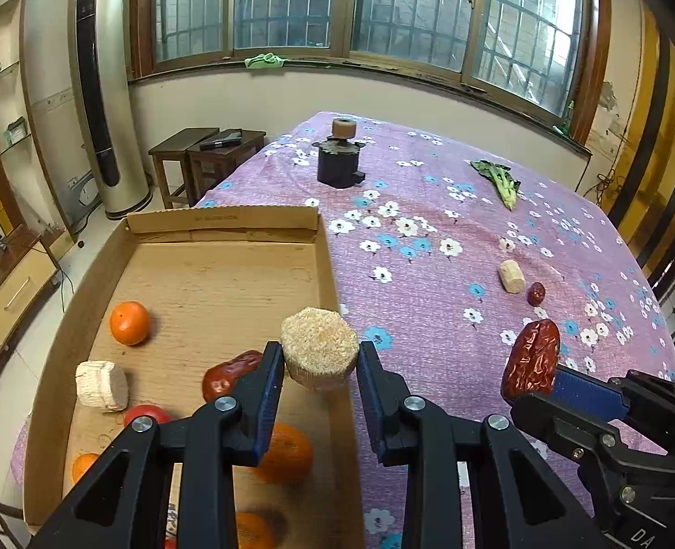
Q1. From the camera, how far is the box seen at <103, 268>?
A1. 190 mm from the camera.

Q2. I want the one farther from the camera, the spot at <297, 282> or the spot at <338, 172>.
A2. The spot at <338, 172>.

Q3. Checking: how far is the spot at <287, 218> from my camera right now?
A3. Estimated at 257 mm.

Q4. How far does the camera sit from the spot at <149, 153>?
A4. The depth is 1144 mm.

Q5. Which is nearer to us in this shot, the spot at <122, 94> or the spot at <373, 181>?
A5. The spot at <373, 181> is in front.

